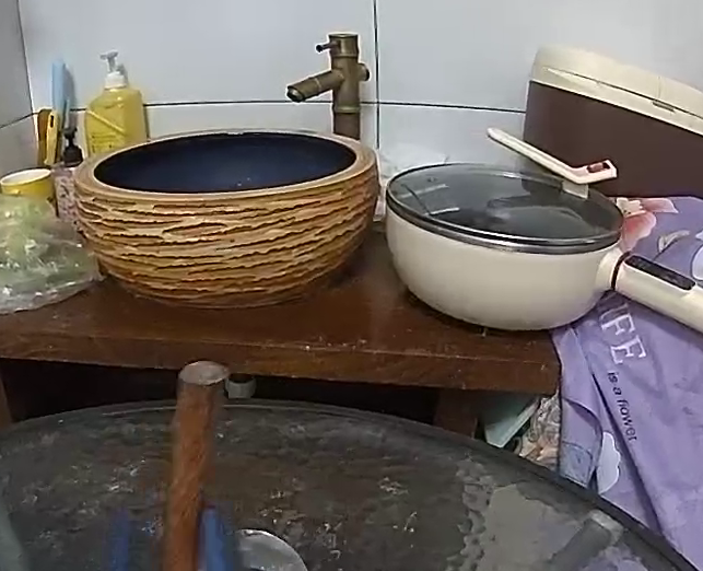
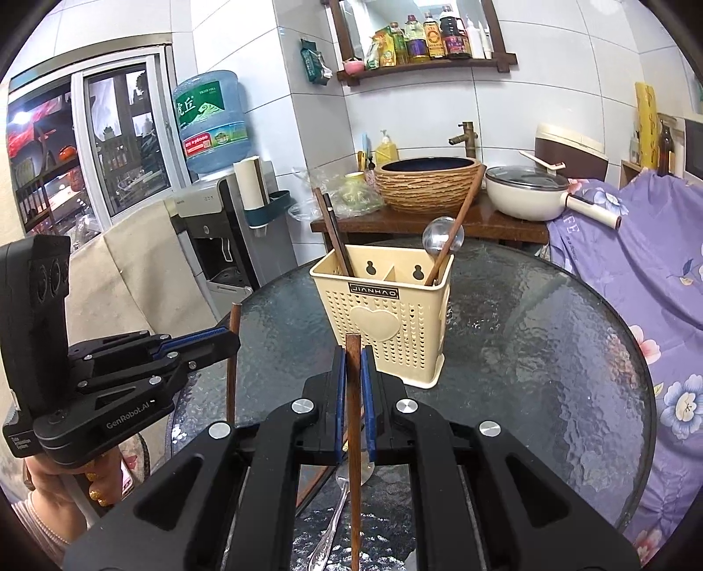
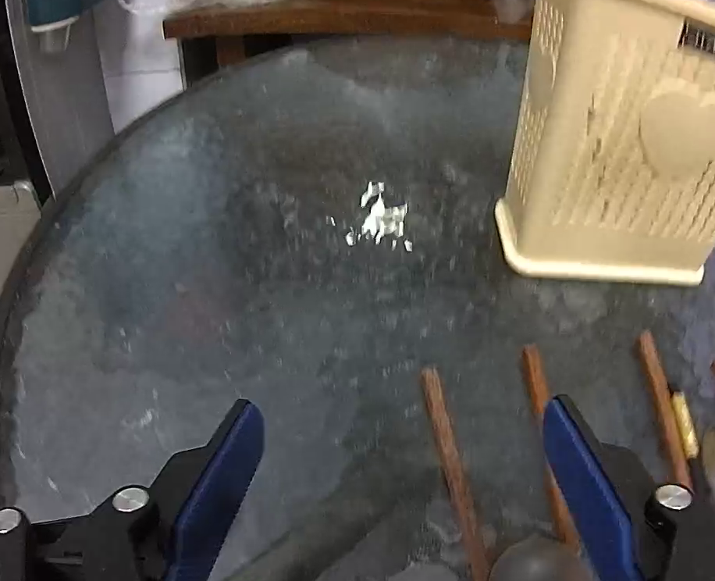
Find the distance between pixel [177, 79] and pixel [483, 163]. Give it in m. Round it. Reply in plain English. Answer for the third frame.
roughly 0.67 m
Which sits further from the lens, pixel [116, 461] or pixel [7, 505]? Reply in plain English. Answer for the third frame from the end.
Pixel [116, 461] is further away.
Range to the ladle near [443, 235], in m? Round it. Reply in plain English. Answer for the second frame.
I'd say 0.28 m.
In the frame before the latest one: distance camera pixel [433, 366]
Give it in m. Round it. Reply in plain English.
It's roughly 0.29 m from the lens.
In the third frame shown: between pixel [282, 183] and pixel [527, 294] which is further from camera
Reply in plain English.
Pixel [282, 183], by depth.
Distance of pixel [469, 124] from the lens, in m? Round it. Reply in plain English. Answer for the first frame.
I'd estimate 1.06 m.
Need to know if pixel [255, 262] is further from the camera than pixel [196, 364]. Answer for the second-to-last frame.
Yes.
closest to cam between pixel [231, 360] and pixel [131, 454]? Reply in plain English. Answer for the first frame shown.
It's pixel [131, 454].
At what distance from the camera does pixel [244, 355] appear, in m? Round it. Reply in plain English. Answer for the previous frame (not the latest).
The depth is 0.42 m.
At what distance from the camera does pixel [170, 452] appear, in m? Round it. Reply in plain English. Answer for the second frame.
Approximately 0.26 m.
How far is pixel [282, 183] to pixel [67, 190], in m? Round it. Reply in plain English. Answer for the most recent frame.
About 0.17 m apart.
